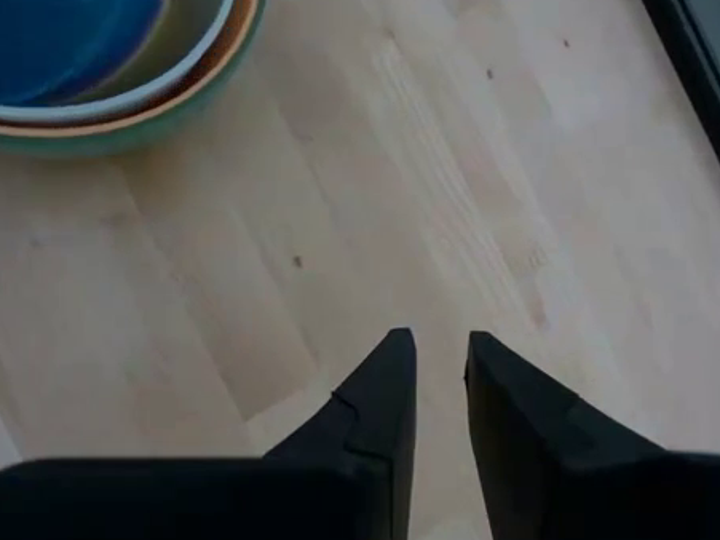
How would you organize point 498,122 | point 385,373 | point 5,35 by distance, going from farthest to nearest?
point 498,122, point 5,35, point 385,373

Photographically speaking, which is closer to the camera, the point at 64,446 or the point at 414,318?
the point at 64,446

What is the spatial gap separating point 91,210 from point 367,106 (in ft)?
0.517

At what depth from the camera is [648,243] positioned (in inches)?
13.70

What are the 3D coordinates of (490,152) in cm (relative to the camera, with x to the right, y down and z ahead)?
(8.3, -7.4, 32.2)

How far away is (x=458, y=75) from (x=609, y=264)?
15.7cm

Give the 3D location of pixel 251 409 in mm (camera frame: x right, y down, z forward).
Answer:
(-53, 69, 258)

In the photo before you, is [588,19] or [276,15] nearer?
[276,15]

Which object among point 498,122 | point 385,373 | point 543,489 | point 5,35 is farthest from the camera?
point 498,122

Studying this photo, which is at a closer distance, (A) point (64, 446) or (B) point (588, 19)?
(A) point (64, 446)

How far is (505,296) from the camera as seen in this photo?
309 millimetres

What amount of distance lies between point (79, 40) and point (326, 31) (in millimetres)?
131

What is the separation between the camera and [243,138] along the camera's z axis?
278 mm

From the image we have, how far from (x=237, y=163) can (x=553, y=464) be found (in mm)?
247

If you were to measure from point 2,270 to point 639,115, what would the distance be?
0.400 meters

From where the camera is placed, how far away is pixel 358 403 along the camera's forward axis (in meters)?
0.073

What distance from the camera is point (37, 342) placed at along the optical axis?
0.775ft

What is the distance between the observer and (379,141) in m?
0.301

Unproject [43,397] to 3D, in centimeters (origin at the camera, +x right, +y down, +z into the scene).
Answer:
(-14.0, 5.6, 23.4)

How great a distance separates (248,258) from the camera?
26.9 cm

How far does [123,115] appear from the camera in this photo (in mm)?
200

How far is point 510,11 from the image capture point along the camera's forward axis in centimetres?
34.5

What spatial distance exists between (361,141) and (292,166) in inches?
1.72
